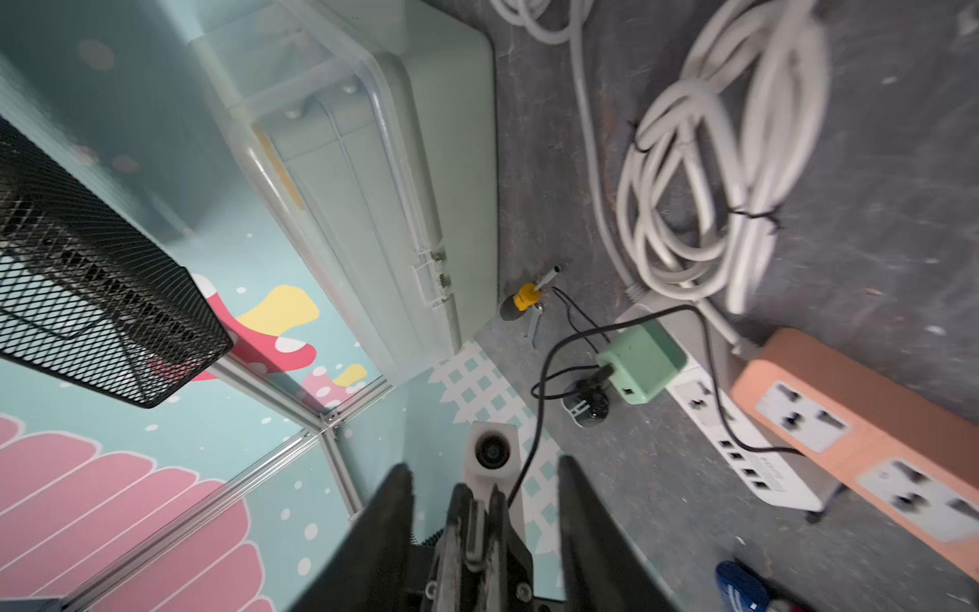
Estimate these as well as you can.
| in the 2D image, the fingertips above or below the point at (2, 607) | above |
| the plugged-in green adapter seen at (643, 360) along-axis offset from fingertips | 13 cm |
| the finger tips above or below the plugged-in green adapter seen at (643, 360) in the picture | below |
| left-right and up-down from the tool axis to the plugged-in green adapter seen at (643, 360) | 11 cm right; 5 cm down |
